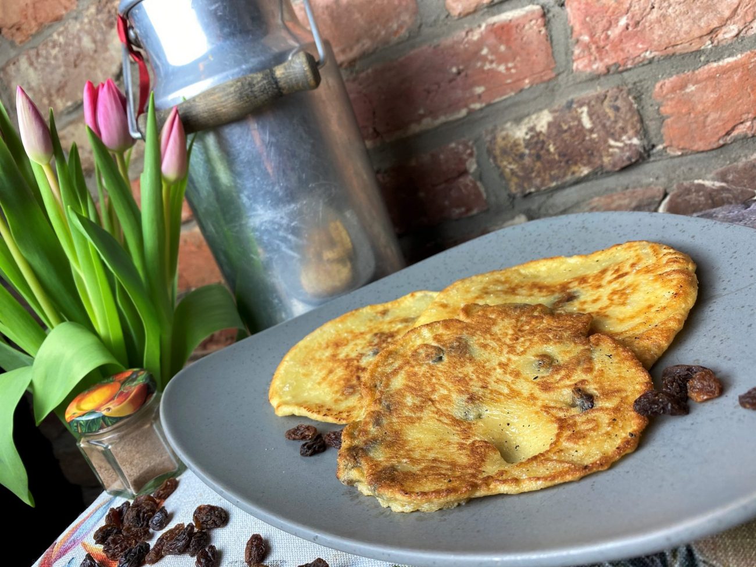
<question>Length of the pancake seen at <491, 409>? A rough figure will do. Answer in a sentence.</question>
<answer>The object referred to as the pancake seen at <491, 409> is roughly 12cm long.</answer>
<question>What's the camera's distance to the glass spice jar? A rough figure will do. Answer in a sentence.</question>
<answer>The distance from the camera to the glass spice jar is 45cm.</answer>
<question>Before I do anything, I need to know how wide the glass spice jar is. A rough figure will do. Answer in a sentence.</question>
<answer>To fit around the glass spice jar, the fingers should spread 4cm.</answer>
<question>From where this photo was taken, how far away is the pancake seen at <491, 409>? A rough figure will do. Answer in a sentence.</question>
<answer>The distance from the camera to the pancake seen at <491, 409> is 37cm.</answer>
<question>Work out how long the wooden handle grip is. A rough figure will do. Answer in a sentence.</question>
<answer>At full length, the wooden handle grip measures close to 10cm.</answer>
